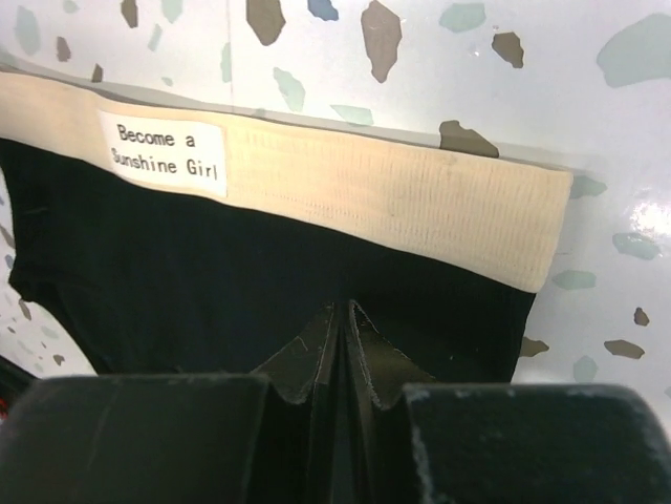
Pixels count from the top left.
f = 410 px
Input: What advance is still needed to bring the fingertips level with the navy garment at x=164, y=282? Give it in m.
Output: 0.045 m
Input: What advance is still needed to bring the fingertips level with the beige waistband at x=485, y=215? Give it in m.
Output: 0.006 m
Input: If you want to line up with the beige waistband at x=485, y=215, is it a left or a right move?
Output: Right
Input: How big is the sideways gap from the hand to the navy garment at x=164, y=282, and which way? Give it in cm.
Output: Left: 9.2 cm
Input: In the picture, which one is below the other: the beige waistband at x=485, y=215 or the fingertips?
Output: The fingertips
